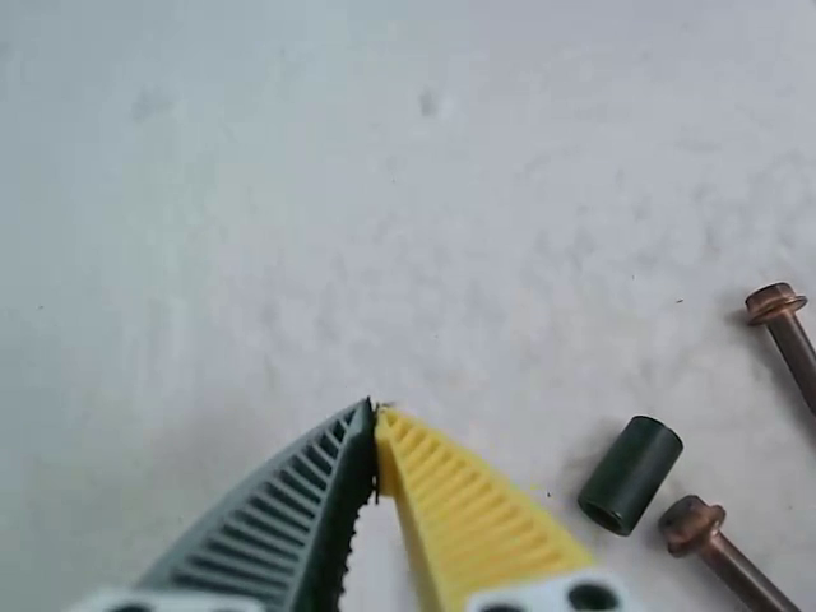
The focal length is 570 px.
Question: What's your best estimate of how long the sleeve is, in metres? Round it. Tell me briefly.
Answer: Estimated 0.04 m.

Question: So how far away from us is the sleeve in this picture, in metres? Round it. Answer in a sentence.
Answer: The sleeve sits about 0.18 m away.

